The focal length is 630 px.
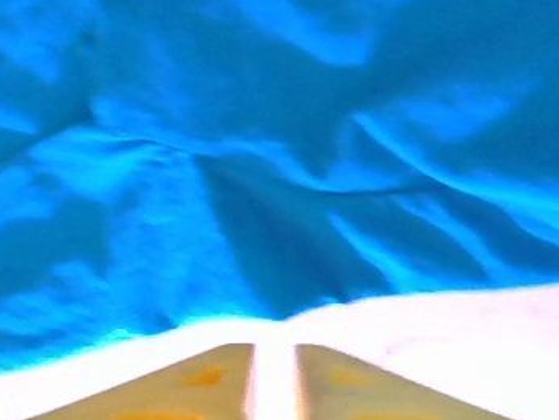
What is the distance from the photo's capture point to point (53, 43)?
241 mm

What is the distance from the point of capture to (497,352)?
0.216 meters

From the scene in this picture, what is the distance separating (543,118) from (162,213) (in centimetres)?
13.7

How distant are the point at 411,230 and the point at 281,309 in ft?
0.178

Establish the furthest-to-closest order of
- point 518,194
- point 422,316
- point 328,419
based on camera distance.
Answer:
point 422,316, point 518,194, point 328,419

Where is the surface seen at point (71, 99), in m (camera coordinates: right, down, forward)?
(-0.082, -0.044, 0.243)

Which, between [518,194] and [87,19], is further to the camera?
[87,19]

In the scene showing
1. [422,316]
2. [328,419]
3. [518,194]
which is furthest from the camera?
[422,316]

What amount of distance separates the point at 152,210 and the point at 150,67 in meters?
0.054

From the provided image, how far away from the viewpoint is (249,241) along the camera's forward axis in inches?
8.98

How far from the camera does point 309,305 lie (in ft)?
0.740

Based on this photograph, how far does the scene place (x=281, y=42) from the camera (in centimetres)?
20.5

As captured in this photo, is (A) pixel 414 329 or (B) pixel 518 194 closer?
(B) pixel 518 194

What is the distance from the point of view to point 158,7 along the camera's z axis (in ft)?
0.711

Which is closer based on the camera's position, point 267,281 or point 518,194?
point 518,194

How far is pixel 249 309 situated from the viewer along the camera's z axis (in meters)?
0.233

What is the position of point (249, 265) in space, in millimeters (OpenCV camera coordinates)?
(-11, 20, 230)

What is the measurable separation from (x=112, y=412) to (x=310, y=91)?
149mm

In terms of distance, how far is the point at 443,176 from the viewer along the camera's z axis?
7.40 inches

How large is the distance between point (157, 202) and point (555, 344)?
14.6cm

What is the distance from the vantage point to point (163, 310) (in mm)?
254

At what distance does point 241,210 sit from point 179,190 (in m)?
0.025

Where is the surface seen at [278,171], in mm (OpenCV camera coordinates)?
(0, -13, 216)
